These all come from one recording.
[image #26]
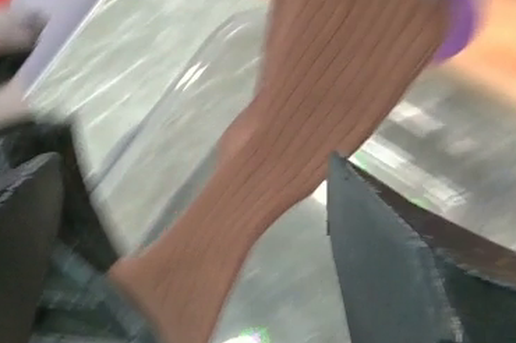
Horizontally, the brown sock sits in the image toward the right.
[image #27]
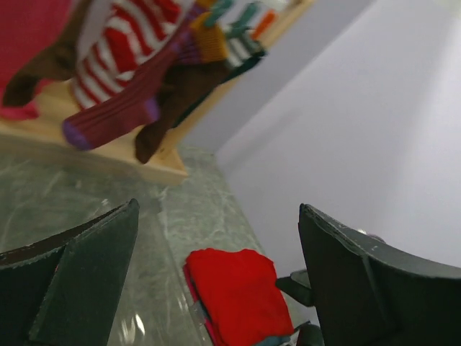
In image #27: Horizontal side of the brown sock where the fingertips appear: right
